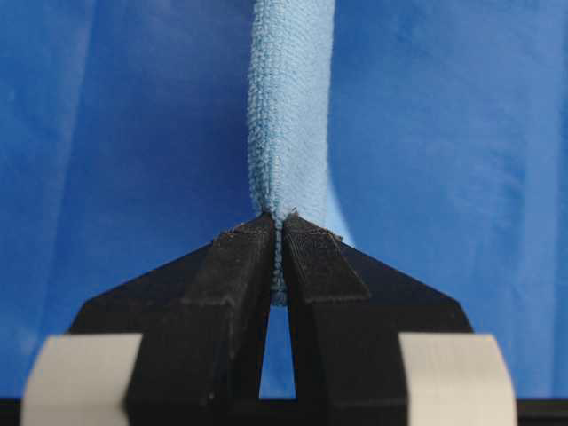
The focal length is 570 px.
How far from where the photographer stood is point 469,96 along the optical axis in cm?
30.1

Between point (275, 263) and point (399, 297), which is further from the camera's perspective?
point (275, 263)

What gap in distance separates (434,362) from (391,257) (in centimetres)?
23.9

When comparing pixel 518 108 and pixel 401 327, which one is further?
pixel 518 108

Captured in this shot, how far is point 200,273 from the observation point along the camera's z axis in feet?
0.34

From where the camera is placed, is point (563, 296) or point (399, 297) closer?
point (399, 297)

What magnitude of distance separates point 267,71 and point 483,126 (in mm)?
172

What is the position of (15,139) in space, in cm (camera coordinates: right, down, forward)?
(-14.4, -3.9, 31.4)

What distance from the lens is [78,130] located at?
317 millimetres

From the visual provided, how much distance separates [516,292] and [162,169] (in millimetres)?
201

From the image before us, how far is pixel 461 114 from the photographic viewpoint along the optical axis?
0.30m

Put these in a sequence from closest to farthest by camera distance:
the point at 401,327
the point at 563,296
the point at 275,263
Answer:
the point at 401,327 → the point at 275,263 → the point at 563,296

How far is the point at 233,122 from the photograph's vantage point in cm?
31.4

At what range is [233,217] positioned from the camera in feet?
1.02

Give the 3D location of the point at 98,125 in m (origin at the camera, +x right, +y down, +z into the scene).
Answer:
(-0.099, -0.047, 0.317)

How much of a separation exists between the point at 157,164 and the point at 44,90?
0.257 feet

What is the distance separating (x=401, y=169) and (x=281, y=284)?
17.1cm

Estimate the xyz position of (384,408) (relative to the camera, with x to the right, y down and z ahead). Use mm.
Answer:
(13, 24, 67)

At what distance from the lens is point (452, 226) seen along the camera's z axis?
0.30 m

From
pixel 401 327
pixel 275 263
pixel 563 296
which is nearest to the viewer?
pixel 401 327

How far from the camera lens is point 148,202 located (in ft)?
1.02

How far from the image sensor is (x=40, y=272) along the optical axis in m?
0.30

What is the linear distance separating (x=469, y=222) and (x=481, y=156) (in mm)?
35
